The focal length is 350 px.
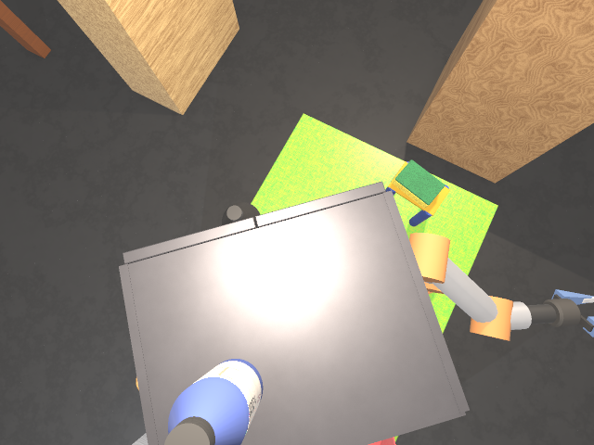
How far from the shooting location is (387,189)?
88.9 cm

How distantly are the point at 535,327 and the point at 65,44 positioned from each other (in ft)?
9.565

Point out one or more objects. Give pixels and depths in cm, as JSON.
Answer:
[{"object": "sponge", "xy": [418, 184], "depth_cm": 83.7}]

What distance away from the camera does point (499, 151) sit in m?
1.524

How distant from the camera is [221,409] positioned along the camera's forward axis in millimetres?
253

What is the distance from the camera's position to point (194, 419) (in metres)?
0.232

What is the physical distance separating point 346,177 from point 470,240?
39.0 cm

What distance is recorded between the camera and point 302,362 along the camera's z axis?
0.373 m

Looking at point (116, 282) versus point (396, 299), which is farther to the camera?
point (116, 282)

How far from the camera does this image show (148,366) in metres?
0.377

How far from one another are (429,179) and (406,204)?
172 millimetres

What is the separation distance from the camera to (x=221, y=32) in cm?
185.5

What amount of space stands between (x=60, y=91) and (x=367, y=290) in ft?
7.383

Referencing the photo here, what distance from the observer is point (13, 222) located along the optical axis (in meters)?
1.788

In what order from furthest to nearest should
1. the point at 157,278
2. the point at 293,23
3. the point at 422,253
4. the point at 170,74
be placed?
the point at 293,23, the point at 170,74, the point at 422,253, the point at 157,278

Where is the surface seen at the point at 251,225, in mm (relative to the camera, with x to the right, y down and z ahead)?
(-54, 4, 407)

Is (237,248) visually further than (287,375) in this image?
Yes

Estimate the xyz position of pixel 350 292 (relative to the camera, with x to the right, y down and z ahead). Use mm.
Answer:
(60, 78, 388)
